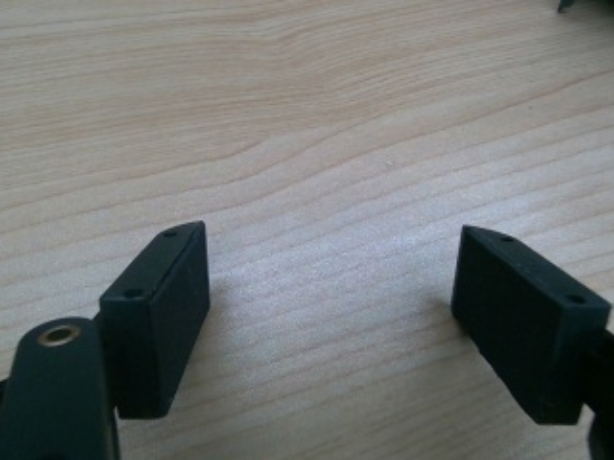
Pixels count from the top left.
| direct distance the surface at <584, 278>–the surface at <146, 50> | 6.5 inches |
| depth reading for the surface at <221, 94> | 5.8 inches |
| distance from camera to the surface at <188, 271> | 3.2 inches |
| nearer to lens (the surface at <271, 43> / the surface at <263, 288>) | The surface at <263, 288> |
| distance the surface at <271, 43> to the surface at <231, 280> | 3.9 inches |
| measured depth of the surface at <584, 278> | 4.7 inches |
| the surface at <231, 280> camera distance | 4.5 inches |
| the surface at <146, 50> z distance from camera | 6.1 inches |
